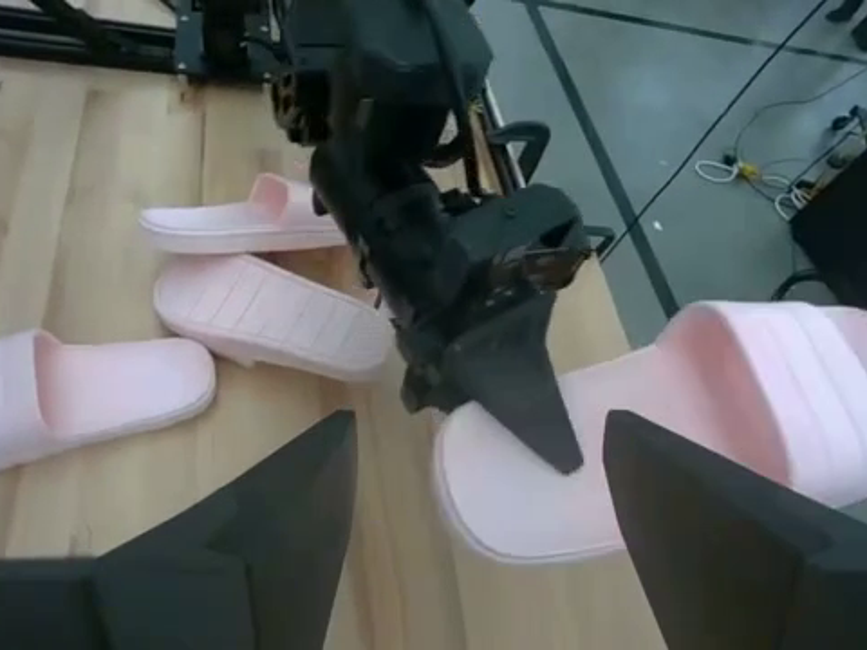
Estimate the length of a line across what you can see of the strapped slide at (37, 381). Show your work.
True size ≈ 10.1 cm
Opposite edges: (25, 332), (55, 451)
Size in pixels = √((55 − 25)² + (451 − 332)²) = 123 px
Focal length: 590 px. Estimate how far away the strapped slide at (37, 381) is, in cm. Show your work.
Distance = focal length × true size ÷ size in pixels = 590 × 10.1 ÷ 123 = 48.4 cm
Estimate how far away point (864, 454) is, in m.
0.230
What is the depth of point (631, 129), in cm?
246.6
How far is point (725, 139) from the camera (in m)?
2.606
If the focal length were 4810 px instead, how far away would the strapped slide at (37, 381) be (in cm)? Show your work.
Distance = focal length × true size ÷ size in pixels = 4810 × 10.1 ÷ 123 = 395.0 cm
